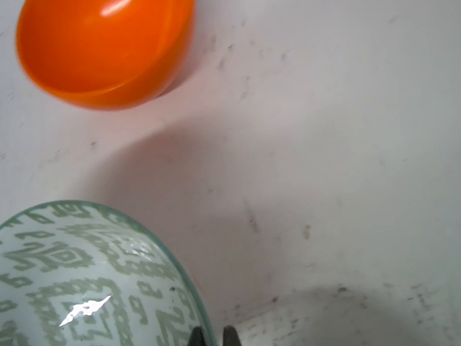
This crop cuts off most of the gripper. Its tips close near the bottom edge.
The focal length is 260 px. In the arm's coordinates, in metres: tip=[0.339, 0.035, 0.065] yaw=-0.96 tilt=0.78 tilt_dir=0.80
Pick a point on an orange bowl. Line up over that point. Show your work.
Orange bowl: at (105, 27)
Where the gripper would land: (231, 319)
Offset right in the image: about -0.085 m
Offset up in the image: about 0.179 m
Image right, in the arm's axes = (cos(yaw), sin(yaw)) = (cos(-0.96), sin(-0.96)) = (0.574, -0.819)
Image up, in the arm's axes = (-sin(yaw), cos(yaw)) = (0.819, 0.574)
Move = offset right * image right + offset up * image up = -0.085 * (0.574, -0.819) + 0.179 * (0.819, 0.574) = (0.098, 0.172) m
Goal = tip + move = (0.339, 0.035) + (0.098, 0.172) = (0.437, 0.207) m
Length of the move = sqrt(0.098^2 + 0.172^2) = 0.198 m
Already lined up (within 0.02 m)? 0.198 >= 0.02, so no
